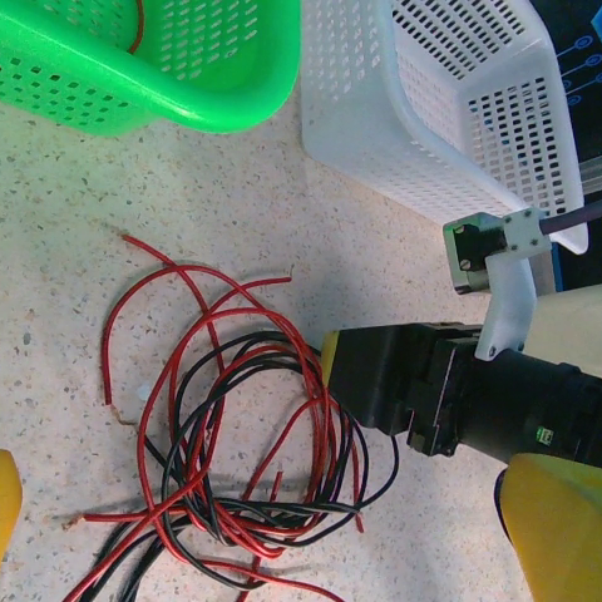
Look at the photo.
[INFO] gripper advance to level with the green basket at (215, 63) (metres): 0.20
[INFO] the green basket horizontal side vs hand: left
